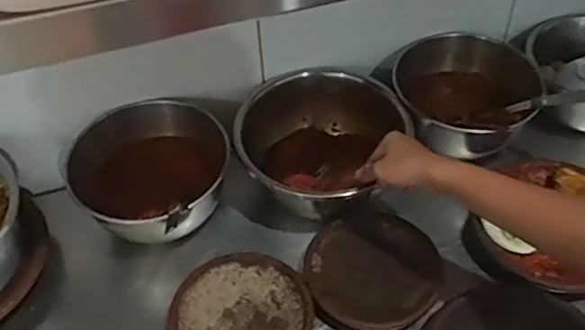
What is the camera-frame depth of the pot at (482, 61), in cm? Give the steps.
Edges: (393, 89), (544, 89)
Actual span across the view ≈ 22.2 cm
Span in the image = 544 - 393 = 151 px
Focal length ≈ 610 px
Depth = focal length · actual span / span in the image = 610 · 22.2 / 151 = 89.7 cm
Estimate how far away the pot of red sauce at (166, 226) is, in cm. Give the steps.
Edges: (58, 158), (229, 158)
Actual span across the view ≈ 22.7 cm
Span in the image = 229 - 58 = 171 px
Depth = focal length · actual span / span in the image = 610 · 22.7 / 171 = 81.0 cm
